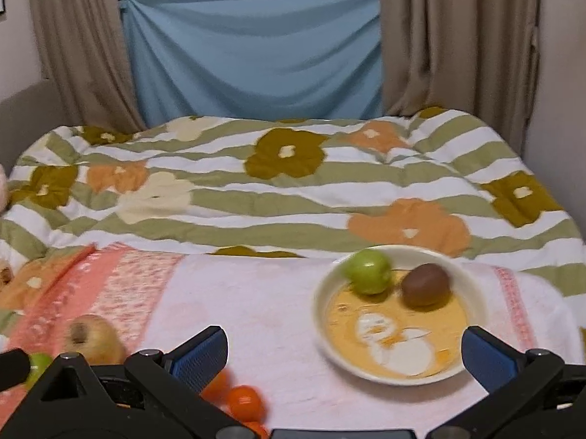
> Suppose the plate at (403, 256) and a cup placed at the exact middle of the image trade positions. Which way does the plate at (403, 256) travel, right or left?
left
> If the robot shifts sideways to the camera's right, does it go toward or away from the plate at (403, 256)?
toward
